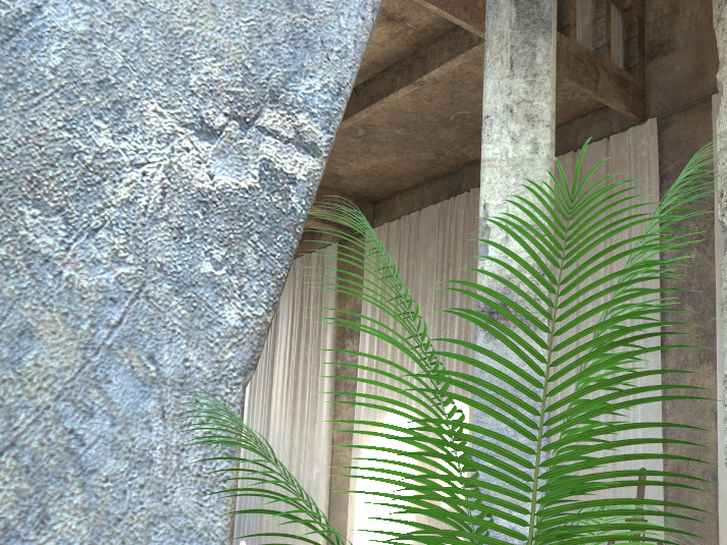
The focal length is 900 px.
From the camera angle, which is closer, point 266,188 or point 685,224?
point 266,188

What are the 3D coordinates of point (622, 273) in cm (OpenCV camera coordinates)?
(17, 0, 60)

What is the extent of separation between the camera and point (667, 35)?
1541cm

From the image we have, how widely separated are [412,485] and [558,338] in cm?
1514

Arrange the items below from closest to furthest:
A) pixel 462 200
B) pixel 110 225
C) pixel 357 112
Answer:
1. pixel 110 225
2. pixel 357 112
3. pixel 462 200

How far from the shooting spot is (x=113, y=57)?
4.39 ft

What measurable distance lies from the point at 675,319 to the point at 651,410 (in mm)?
1460

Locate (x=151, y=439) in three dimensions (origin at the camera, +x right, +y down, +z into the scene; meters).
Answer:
(-0.30, 0.23, 1.24)

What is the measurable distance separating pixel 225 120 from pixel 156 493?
23.1 inches

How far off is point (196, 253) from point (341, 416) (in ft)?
62.7

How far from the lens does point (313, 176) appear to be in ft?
4.99

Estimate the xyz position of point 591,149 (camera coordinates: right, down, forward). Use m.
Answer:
(3.97, -2.12, 15.89)

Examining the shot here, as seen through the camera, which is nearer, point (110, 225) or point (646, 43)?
point (110, 225)

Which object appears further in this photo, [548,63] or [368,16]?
[548,63]

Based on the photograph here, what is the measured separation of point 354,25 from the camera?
165 centimetres

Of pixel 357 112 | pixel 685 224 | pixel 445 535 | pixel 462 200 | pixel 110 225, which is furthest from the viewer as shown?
pixel 462 200

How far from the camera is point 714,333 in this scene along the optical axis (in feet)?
43.6

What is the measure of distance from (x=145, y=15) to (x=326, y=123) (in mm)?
344

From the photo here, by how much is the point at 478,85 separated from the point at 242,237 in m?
14.7

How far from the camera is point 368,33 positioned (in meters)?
1.67

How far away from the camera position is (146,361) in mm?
1264

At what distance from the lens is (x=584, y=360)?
64 cm

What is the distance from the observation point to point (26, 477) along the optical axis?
1126 mm
